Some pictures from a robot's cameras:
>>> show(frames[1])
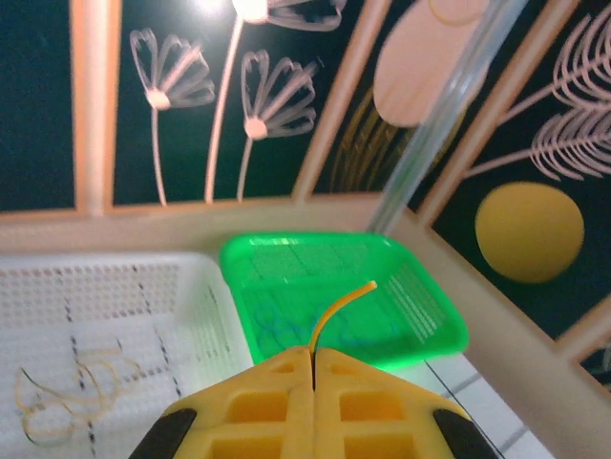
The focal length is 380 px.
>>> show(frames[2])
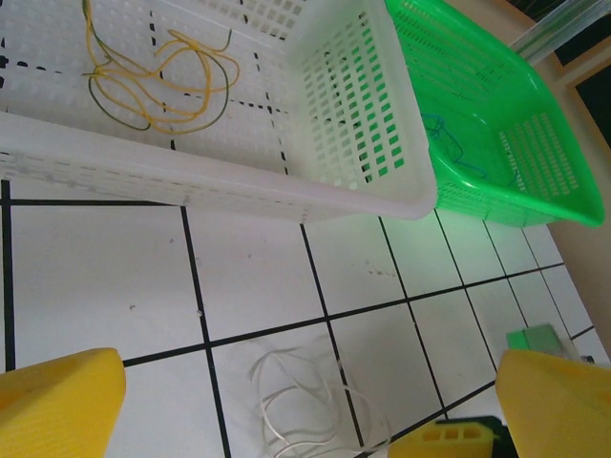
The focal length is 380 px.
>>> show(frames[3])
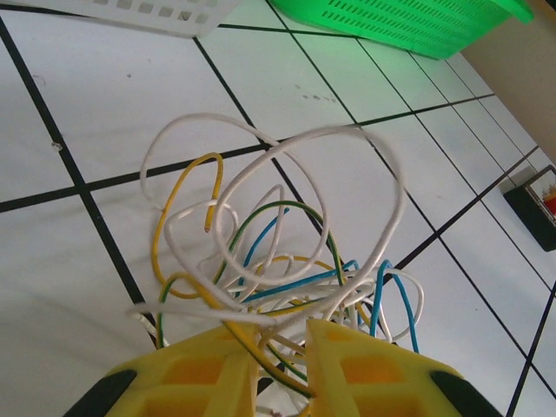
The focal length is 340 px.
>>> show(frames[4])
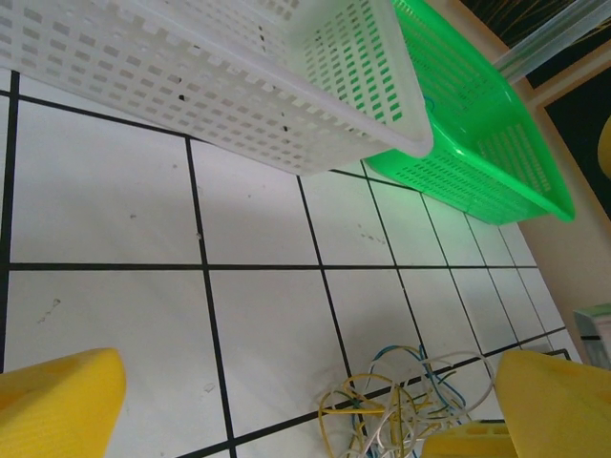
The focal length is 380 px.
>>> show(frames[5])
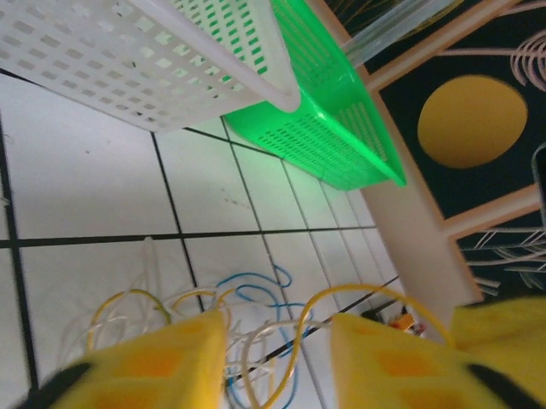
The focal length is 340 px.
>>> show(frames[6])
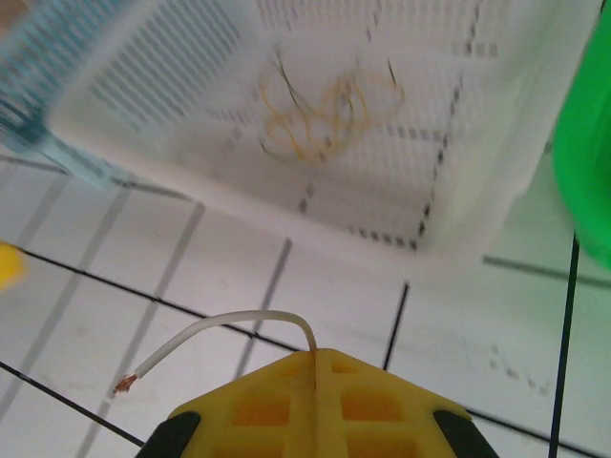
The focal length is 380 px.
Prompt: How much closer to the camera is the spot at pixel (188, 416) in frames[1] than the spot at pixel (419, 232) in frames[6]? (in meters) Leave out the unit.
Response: 0.220

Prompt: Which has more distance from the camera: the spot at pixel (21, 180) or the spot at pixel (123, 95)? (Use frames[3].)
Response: spot at pixel (123, 95)

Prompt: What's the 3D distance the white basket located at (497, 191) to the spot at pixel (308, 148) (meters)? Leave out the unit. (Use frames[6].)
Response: 0.197

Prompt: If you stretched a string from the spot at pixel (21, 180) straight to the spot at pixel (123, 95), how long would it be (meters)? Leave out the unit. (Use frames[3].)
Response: 0.064

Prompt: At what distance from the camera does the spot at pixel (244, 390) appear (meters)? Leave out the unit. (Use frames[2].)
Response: 0.242

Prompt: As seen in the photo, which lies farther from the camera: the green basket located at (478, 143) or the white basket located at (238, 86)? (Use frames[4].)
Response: green basket

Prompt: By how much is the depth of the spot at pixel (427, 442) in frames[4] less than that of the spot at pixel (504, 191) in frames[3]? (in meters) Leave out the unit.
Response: 0.154

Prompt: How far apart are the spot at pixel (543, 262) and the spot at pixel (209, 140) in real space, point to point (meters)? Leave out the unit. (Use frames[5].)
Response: 0.601

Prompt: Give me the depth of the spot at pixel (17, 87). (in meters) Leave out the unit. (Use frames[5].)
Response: 0.185

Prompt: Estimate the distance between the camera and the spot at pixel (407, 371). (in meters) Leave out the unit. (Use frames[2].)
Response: 0.324

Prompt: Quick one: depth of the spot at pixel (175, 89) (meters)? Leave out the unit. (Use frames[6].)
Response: 0.380

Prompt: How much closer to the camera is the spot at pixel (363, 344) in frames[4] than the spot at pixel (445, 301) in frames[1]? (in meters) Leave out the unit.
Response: 0.351

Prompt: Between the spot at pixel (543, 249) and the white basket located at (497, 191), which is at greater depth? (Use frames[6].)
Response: spot at pixel (543, 249)

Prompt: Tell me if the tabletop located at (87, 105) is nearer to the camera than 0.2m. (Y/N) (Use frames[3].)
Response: Y

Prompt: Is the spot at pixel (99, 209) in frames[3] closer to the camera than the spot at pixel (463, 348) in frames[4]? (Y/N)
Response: Y

